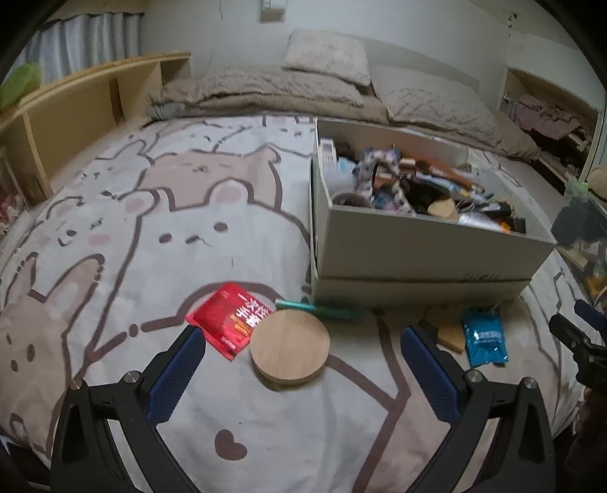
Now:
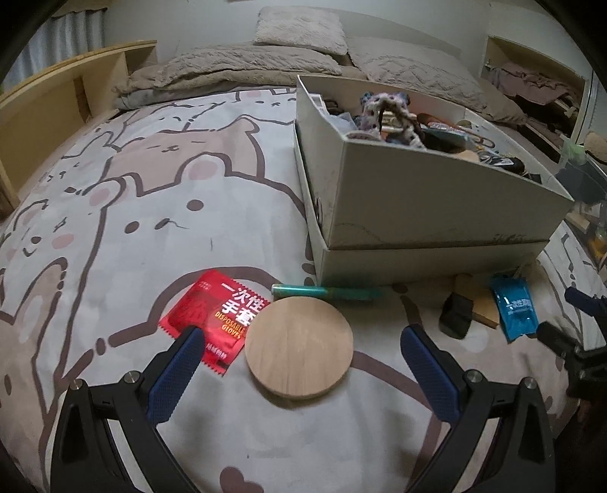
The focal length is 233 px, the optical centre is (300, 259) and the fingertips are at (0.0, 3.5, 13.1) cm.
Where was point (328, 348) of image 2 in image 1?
[310, 349]
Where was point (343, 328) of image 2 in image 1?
[324, 337]
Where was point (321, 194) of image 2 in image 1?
[318, 235]
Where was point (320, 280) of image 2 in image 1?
[313, 299]
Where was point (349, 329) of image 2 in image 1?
[328, 338]
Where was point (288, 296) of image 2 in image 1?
[286, 308]
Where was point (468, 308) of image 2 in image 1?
[434, 334]
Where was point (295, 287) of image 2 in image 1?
[293, 302]
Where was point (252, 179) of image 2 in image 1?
[270, 208]
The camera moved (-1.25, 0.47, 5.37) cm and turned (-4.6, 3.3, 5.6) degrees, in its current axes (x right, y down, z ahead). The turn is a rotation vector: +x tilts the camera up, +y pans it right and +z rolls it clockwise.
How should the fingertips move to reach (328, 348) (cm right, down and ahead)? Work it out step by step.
Same point in image 1: (310, 349)
Lens distortion: small
Corrected for the turn = (310, 349) rotated by (4.6, -3.3, -5.6) degrees = (304, 327)
Disparity in x = 304 - 328 = -24 px
Pixels from centre = 304 - 300 = 4 px
Depth = (focal length * move right - pixels from centre * move ahead) / disparity = (233 * (-1.25) - 4 * 5.37) / (-24) = (-291.25 - 21.48) / (-24) = -312.73 / (-24) = 13.0 cm
Right of the camera: about 1.6 cm
Down from the camera: about 5.2 cm
Offset = (right, down, depth) - fingertips = (1.6, 5.2, 13.0) - (0.0, 3.5, 13.1) = (1.6, 1.7, -0.1) cm
Between the fingers? maybe
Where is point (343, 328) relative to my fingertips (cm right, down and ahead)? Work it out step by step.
Same point in image 1: (324, 337)
Lens distortion: small
Corrected for the turn = (324, 337) rotated by (4.6, -3.3, -5.6) degrees = (317, 314)
Disparity in x = 317 - 343 = -26 px
Pixels from centre = 317 - 300 = 17 px
Depth = (focal length * move right - pixels from centre * move ahead) / disparity = (233 * (-1.25) - 17 * 5.37) / (-26) = (-291.25 - 91.29) / (-26) = -382.54 / (-26) = 14.7 cm
Right of the camera: about 2.8 cm
Down from the camera: about 4.5 cm
Offset = (right, down, depth) - fingertips = (2.8, 4.5, 14.7) - (0.0, 3.5, 13.1) = (2.8, 1.0, 1.6) cm
Between the fingers? maybe
